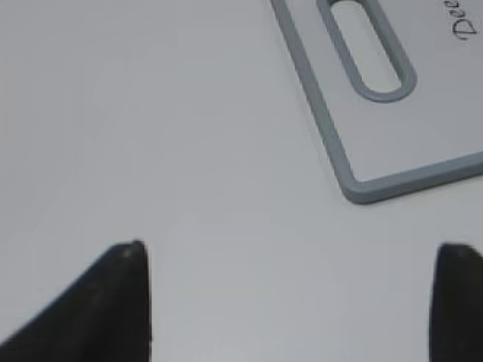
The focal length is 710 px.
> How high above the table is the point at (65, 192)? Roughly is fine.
0 mm
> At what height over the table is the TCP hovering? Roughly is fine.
228 mm
